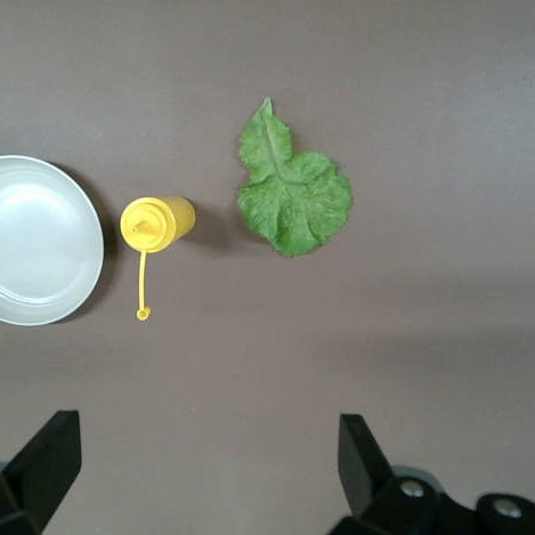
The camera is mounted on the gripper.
Which way must the camera pan, left or right, for the yellow bottle at (154, 221) to arrive at the middle of the frame? Answer: left
If someone blew on the yellow bottle at (154, 221) from the side facing the middle of the photo, which way would it drift in the image, left or right? Answer: left
